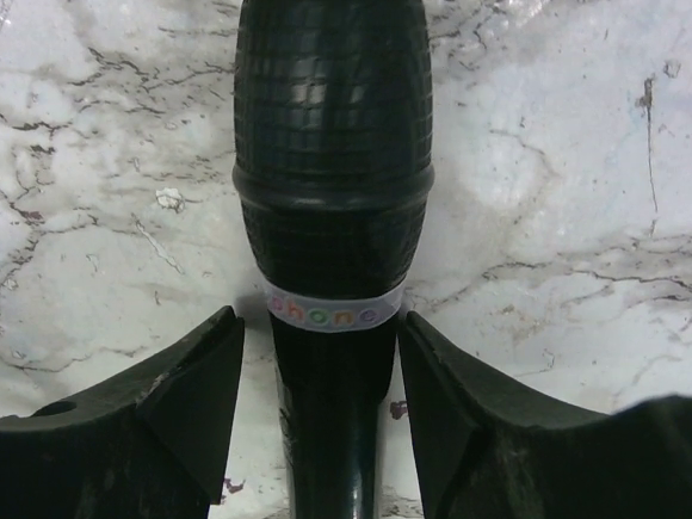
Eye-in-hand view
How much distance separates the camera from point (597,283) in cm?
About 14.3 cm.
What is the depth value of point (584,100) in cm?
About 12.1 cm.
distance point (296,59) and point (584,100)
(in cm)
About 8.1 cm.
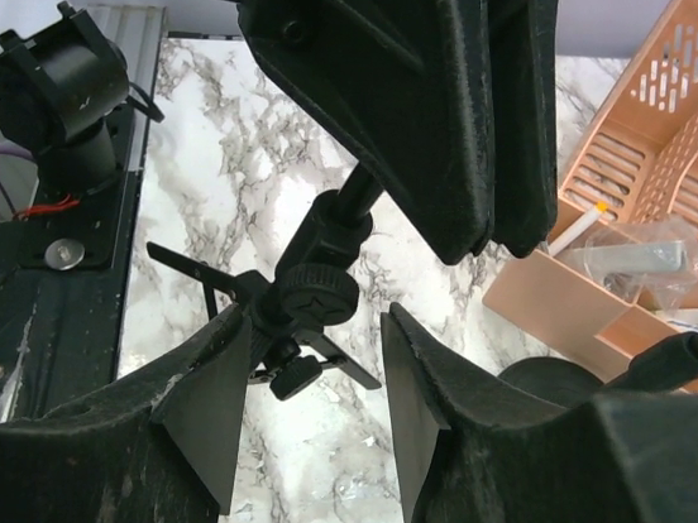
How much distance separates the camera from point (498,162) in cm?
About 9.7 cm.
What is the depth value of point (100,444) in cm?
About 5.4 cm.
distance point (627,216) and point (172,360)
(in cm)
About 52.9 cm.
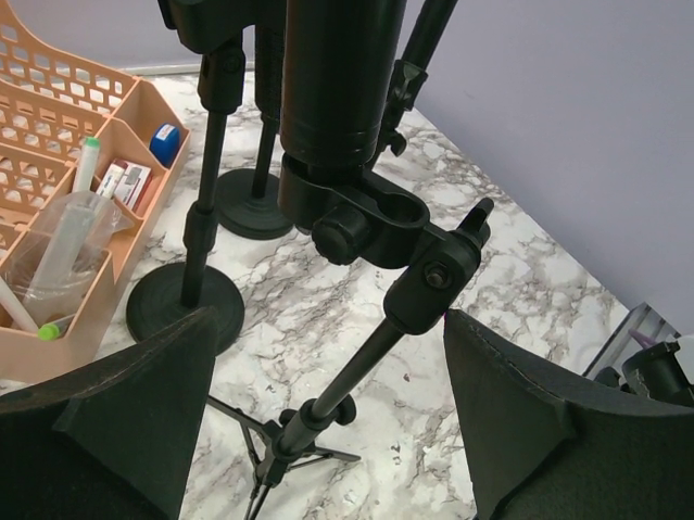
How much distance separates the camera from point (201,24) in cm?
About 19.5 cm.
What is the depth value of point (269,316) in cm?
About 45.6 cm.
distance point (584,329) and point (46,498)
(in cm)
About 70.0 cm.
